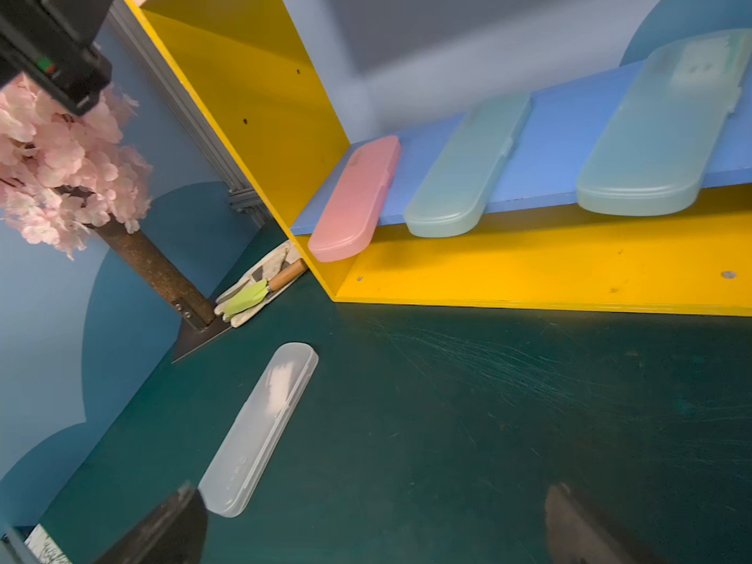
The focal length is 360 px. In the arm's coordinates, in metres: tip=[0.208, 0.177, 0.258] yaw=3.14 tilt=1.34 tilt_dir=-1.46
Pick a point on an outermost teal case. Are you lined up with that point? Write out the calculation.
Outermost teal case: pixel (448, 203)
Spot straight below the gripper: below the picture
Error right in the picture ≈ 0.037 m
Error up in the picture ≈ 0.284 m
Picture right, in the arm's axes = (cos(yaw), sin(yaw)) = (cos(3.14), sin(3.14)) = (-1.000, 0.002)
Picture up, in the arm's axes = (-sin(yaw), cos(yaw)) = (-0.002, -1.000)
Move = error right × picture right + error up × picture up = 0.037 × (-1.000, 0.002) + 0.284 × (-0.002, -1.000) = (-0.038, -0.284) m
Target = tip + move = (0.208, 0.177) + (-0.038, -0.284) = (0.170, -0.107) m
Length of the move = √((-0.038)² + (-0.284)²) = 0.287 m
Lined up (within 0.02 m)? 0.287 ≥ 0.02, so no
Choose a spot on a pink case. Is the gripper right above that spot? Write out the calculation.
Pink case: pixel (343, 233)
Spot straight below the gripper: below the picture
Error right in the picture ≈ -0.076 m
Error up in the picture ≈ 0.312 m
Picture right, in the arm's axes = (cos(yaw), sin(yaw)) = (cos(3.14), sin(3.14)) = (-1.000, 0.002)
Picture up, in the arm's axes = (-sin(yaw), cos(yaw)) = (-0.002, -1.000)
Move = error right × picture right + error up × picture up = -0.076 × (-1.000, 0.002) + 0.312 × (-0.002, -1.000) = (0.075, -0.312) m
Target = tip + move = (0.208, 0.177) + (0.075, -0.312) = (0.283, -0.135) m
Length of the move = √(0.075² + (-0.312)²) = 0.321 m
Lined up (within 0.02 m)? 0.321 ≥ 0.02, so no
